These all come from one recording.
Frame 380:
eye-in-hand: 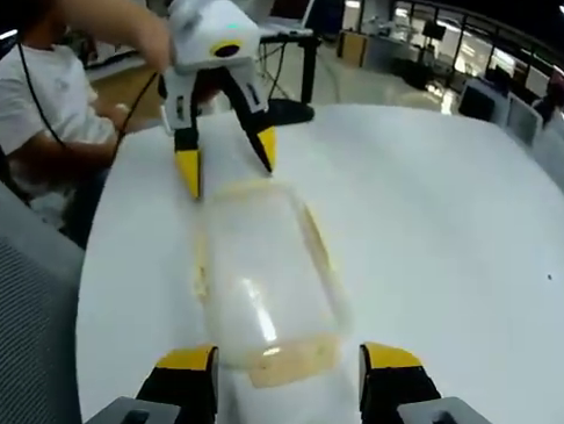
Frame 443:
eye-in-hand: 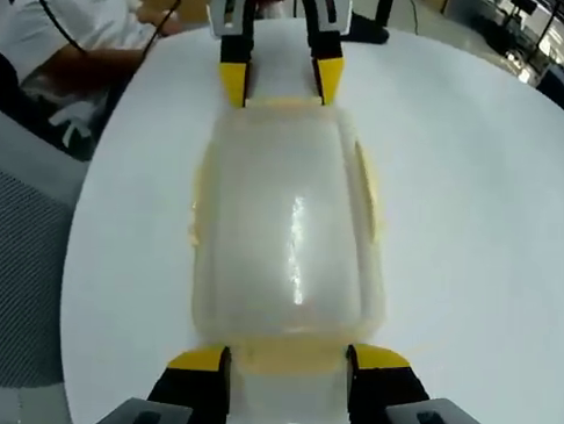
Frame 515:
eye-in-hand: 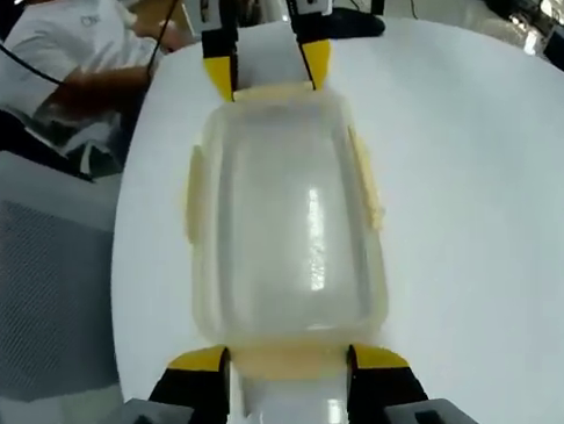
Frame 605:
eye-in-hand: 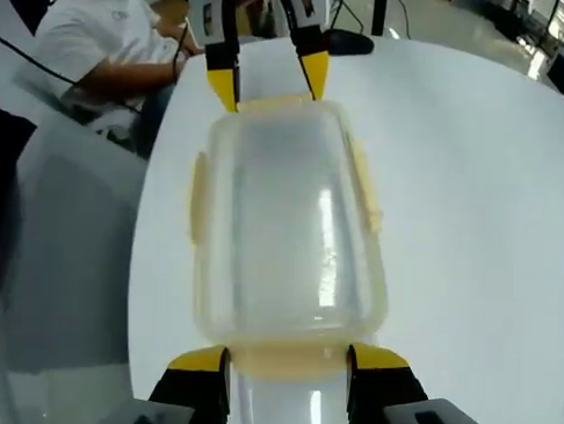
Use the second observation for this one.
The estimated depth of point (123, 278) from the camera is 14.5 cm.
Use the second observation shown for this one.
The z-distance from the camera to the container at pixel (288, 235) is 15.2 cm.
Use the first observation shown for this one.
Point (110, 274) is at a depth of 19.5 cm.
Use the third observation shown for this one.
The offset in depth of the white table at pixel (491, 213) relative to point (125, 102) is -30.9 cm.
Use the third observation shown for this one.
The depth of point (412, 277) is 15.9 cm.
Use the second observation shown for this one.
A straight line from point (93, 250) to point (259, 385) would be 16.1 cm long.
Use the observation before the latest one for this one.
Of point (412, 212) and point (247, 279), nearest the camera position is point (247, 279).
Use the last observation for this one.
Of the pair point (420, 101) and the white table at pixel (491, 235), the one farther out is point (420, 101).
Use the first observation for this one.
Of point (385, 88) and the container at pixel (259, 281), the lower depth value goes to the container at pixel (259, 281).
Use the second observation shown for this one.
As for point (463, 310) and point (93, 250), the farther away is point (93, 250).
